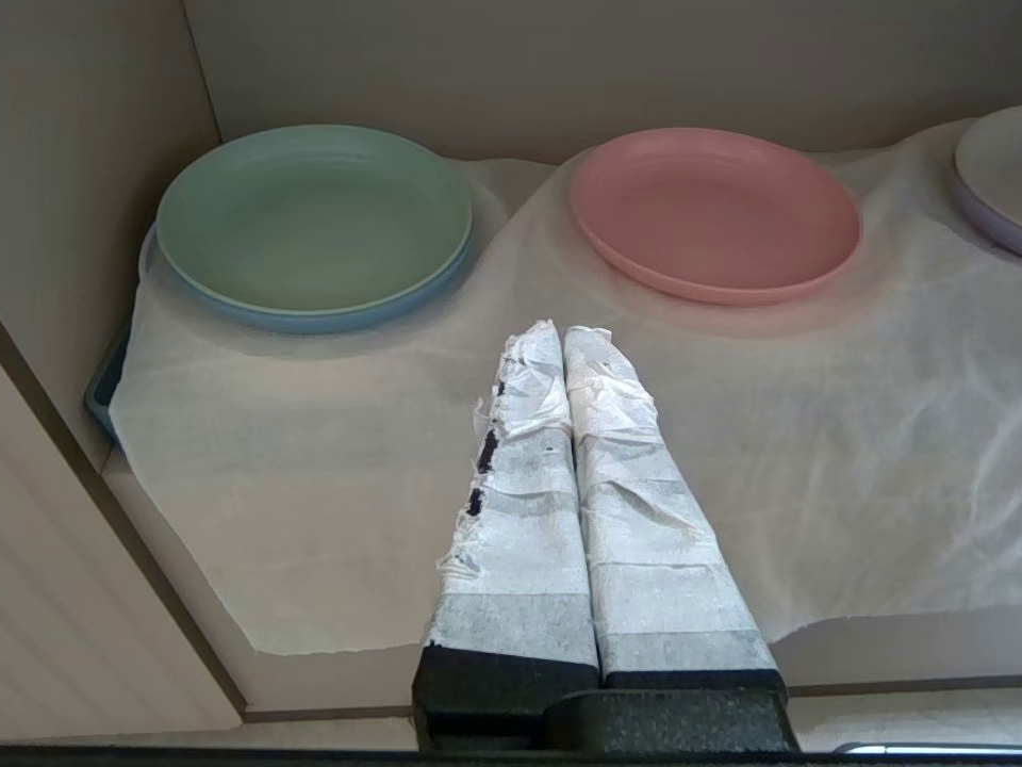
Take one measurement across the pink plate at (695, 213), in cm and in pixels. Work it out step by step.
Real size ≈ 19.6 cm
Edges: (571, 196), (859, 237)
Size in the image = √((859 - 571)² + (237 - 196)²) = 291 px
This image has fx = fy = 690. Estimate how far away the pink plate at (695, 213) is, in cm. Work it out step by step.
Depth = focal length × real size / size in the image = 690 × 19.6 / 291 = 46.5 cm
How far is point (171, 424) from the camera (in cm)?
38.2
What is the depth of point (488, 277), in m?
0.440
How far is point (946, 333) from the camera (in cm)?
42.1
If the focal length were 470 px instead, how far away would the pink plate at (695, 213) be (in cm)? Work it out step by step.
Depth = focal length × real size / size in the image = 470 × 19.6 / 291 = 31.7 cm
